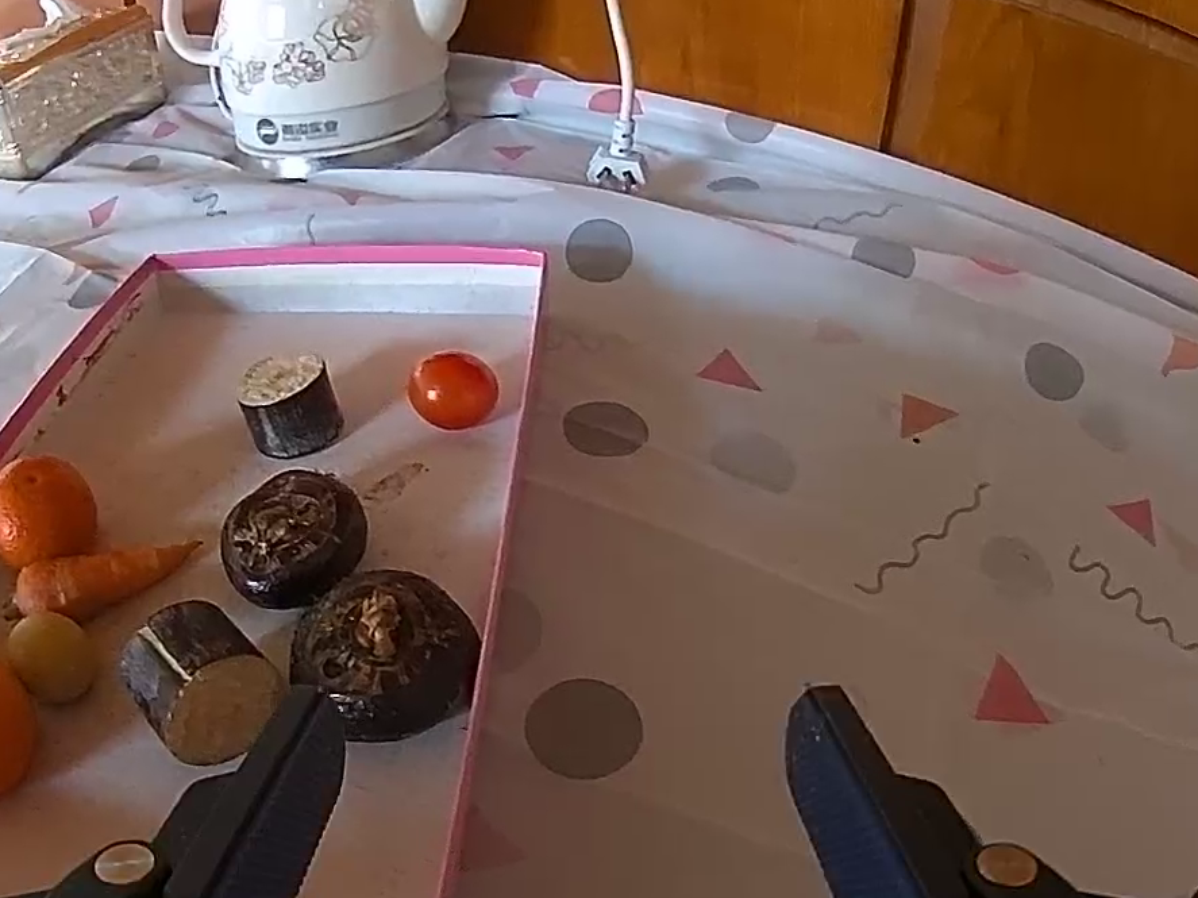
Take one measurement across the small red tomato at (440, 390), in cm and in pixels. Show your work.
True size ≈ 3.1 cm
Endpoints: (408, 390), (497, 390)
Size in the image = 497 − 408 = 89 px
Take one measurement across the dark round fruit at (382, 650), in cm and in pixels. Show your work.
True size ≈ 4.4 cm
Endpoints: (325, 595), (448, 715)
Size in the image = √((448 − 325)² + (715 − 595)²) = 172 px
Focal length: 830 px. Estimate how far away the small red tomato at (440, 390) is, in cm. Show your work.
Distance = focal length × true size / size in the image = 830 × 3.1 / 89 = 28.9 cm
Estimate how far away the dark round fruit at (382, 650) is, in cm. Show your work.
Distance = focal length × true size / size in the image = 830 × 4.4 / 172 = 21.2 cm
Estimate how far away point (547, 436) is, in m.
0.295
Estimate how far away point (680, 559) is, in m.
0.257
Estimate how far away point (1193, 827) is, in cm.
18.3
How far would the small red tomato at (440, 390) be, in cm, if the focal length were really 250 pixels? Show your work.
Distance = focal length × true size / size in the image = 250 × 3.1 / 89 = 8.7 cm
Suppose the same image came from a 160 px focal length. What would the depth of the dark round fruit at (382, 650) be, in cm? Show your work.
Distance = focal length × true size / size in the image = 160 × 4.4 / 172 = 4.1 cm
